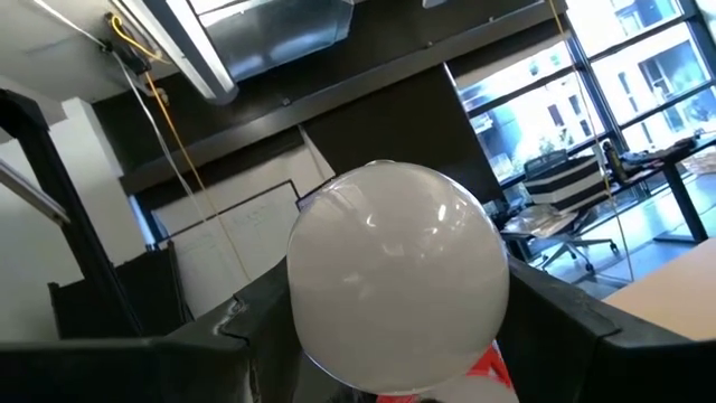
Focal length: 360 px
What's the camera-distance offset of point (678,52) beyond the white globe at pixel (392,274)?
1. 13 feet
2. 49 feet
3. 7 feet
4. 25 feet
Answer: 1.
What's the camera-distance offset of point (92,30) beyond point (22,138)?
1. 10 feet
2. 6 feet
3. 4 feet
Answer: 2.
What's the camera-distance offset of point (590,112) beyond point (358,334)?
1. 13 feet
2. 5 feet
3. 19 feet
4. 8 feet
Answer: 1.
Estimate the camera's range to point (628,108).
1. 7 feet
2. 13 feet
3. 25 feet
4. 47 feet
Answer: 2.
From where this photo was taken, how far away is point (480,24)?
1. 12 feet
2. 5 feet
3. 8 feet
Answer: 1.
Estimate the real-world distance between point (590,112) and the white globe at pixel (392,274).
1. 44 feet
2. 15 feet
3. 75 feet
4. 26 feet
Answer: 2.
